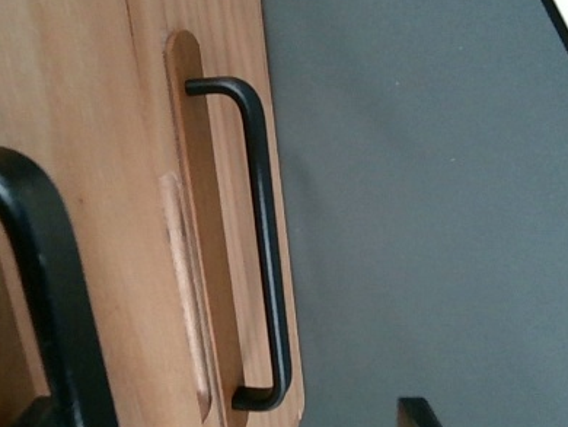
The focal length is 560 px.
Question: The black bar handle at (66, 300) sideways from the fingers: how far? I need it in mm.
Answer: Left 30 mm

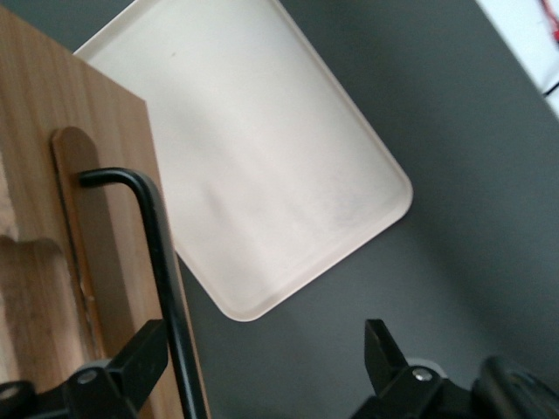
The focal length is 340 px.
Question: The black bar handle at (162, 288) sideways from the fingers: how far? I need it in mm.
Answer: Left 46 mm

